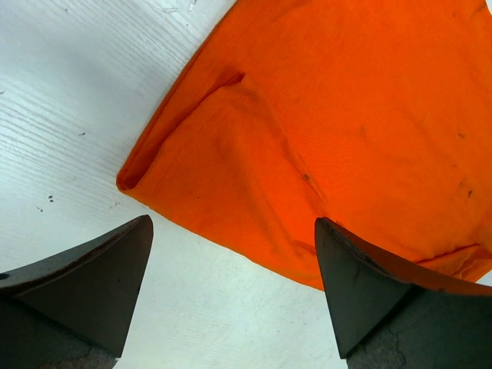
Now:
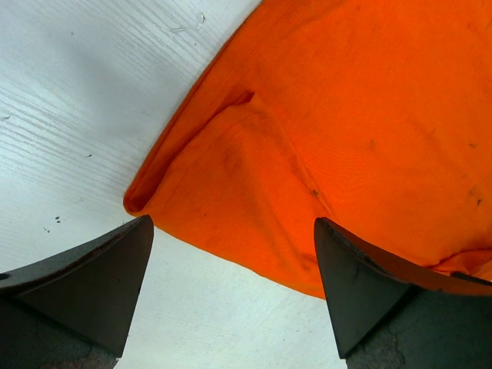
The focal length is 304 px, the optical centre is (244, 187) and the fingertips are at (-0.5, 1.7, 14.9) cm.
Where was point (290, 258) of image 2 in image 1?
[283, 244]
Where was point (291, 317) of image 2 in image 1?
[286, 307]
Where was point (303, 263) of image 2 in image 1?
[296, 249]
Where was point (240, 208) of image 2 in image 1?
[232, 191]
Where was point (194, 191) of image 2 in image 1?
[186, 172]
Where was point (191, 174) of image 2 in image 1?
[183, 155]
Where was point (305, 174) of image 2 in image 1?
[297, 158]
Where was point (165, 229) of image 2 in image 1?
[157, 210]
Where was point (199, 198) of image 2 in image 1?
[191, 179]
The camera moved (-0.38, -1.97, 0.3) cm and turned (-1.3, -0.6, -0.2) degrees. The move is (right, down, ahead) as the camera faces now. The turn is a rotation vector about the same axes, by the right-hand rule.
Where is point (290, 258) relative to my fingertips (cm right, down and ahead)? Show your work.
Match in image 1: (283, 244)
Lens distortion: small
Without the rotation = (283, 244) rotated by (1.3, 0.6, 0.2) degrees = (286, 237)
Disparity in y = 237 - 258 = -21 px
Pixels from centre = 237 - 187 = 50 px
Depth = (focal length · move down - pixels from centre · move ahead) / disparity = (304 · (-1.97) - 50 · 0.3) / (-21) = (-598.88 - 15) / (-21) = -613.88 / (-21) = 29.2 cm
Right of the camera = (x - centre x) · depth / focal length = (290 - 244) · 29.2 / 304 = 4.4 cm
Down from the camera = (y - centre y) · depth / focal length = (258 - 187) · 29.2 / 304 = 6.8 cm
From the fingertips = (right, down, depth) - fingertips = (4.4, 6.8, 29.2) - (-0.5, 1.7, 14.9) = (4.9, 5.1, 14.3) cm
Would the fingertips close on that exact spot? no
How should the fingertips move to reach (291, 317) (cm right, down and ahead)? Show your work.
Match in image 1: (286, 307)
Lens distortion: small
Without the rotation = (286, 307) rotated by (1.3, 0.6, 0.2) degrees = (288, 299)
Disparity in y = 299 - 317 = -18 px
Pixels from centre = 299 - 187 = 112 px
Depth = (focal length · move down - pixels from centre · move ahead) / disparity = (304 · (-1.97) - 112 · 0.3) / (-18) = (-598.88 - 33.6) / (-18) = -632.48 / (-18) = 35.1 cm
Right of the camera = (x - centre x) · depth / focal length = (291 - 244) · 35.1 / 304 = 5.4 cm
Down from the camera = (y - centre y) · depth / focal length = (317 - 187) · 35.1 / 304 = 15.0 cm
From the fingertips = (right, down, depth) - fingertips = (5.4, 15.0, 35.1) - (-0.5, 1.7, 14.9) = (5.9, 13.3, 20.2) cm
Would the fingertips close on that exact spot? no
